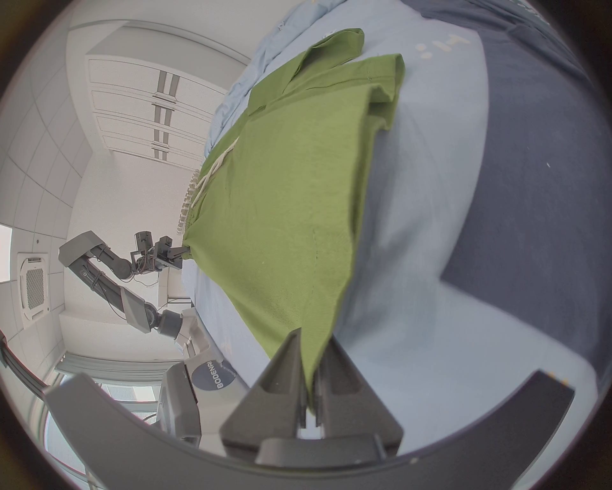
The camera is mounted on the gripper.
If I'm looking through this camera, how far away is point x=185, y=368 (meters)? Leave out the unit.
0.205
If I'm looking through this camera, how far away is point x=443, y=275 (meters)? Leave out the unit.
0.061
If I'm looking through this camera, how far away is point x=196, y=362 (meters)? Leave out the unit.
0.228
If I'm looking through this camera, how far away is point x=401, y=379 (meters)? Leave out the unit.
0.064
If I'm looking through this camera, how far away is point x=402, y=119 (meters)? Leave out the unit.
0.081
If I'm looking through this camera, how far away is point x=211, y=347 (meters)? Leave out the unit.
0.278
